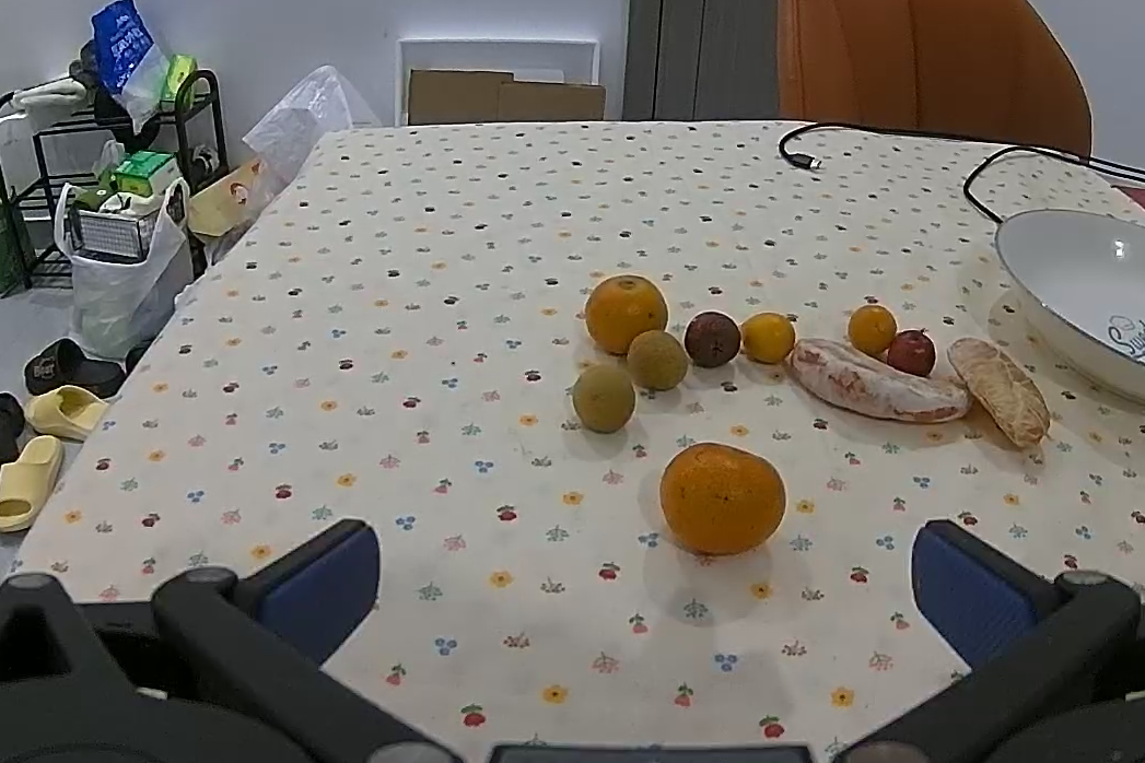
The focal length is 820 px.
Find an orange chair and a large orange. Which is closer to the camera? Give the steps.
Orange chair: pixel (927, 48), depth ≈ 87.1 cm
Large orange: pixel (722, 499), depth ≈ 27.3 cm
Comparison: 27.3 < 87.1
Closer: large orange
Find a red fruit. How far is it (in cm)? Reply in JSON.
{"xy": [911, 351], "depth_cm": 38.3}
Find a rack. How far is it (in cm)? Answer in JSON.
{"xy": [210, 101], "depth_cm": 169.8}
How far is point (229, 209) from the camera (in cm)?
165.0
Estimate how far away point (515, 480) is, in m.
0.31
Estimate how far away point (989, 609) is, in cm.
10.9
